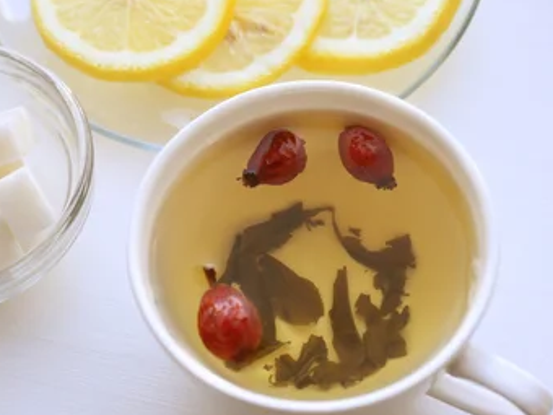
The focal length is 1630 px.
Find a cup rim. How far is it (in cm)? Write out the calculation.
Pixel: (233, 121)
Edges: (132, 235), (496, 254)
Size in pixels = sqrt((496 - 132)**2 + (254 - 235)**2) = 364 px
True size ~ 8.7 cm
Distance = focal length * true size / size in pixels = 1630 * 8.7 / 364 = 39.0 cm
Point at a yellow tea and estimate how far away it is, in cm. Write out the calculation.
Pixel: (319, 261)
Edges: (153, 238), (472, 280)
Size in pixels = sqrt((472 - 153)**2 + (280 - 238)**2) = 322 px
True size ~ 8.2 cm
Distance = focal length * true size / size in pixels = 1630 * 8.2 / 322 = 41.5 cm
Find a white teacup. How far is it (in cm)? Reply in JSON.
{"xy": [441, 368], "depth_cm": 37.5}
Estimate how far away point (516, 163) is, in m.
0.466
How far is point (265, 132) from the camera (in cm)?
42.3
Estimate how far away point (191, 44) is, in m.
0.472
